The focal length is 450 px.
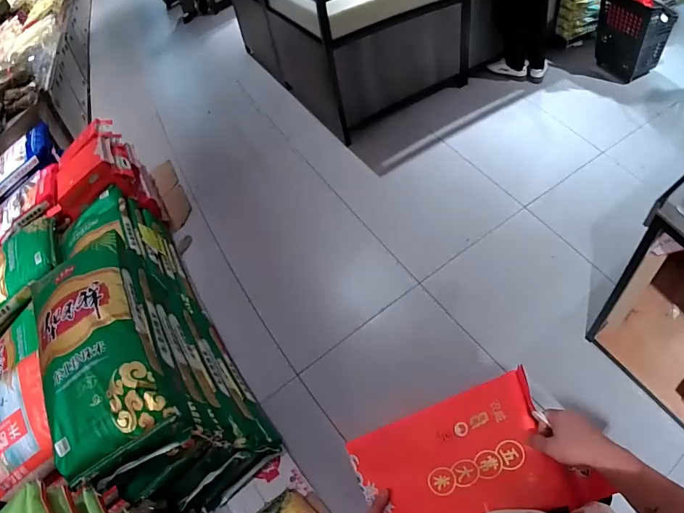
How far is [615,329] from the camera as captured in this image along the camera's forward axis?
1325 mm

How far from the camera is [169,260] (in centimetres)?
182.2

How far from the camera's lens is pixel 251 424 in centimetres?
132.4

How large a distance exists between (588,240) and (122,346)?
1.690 m

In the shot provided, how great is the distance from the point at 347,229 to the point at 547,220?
0.839 m

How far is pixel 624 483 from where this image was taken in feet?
1.244

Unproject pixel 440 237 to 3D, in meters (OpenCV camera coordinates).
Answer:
(0.401, -0.077, 1.791)

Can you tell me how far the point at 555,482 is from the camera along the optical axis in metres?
0.513

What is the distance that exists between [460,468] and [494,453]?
0.057 m

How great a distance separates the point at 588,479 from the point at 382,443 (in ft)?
1.087

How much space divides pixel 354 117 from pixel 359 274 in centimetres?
73.8

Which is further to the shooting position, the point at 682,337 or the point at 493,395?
the point at 682,337

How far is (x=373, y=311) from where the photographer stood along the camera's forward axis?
5.668ft

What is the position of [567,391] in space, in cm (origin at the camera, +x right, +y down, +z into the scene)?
(77.2, 48.1, 136.5)

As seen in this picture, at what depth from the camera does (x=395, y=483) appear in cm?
63.4

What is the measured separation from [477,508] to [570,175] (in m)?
1.676

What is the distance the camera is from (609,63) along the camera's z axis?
7.061 feet

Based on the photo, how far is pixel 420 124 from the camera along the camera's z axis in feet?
7.118

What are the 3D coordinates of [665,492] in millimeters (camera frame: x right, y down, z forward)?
(327, 260, 333)
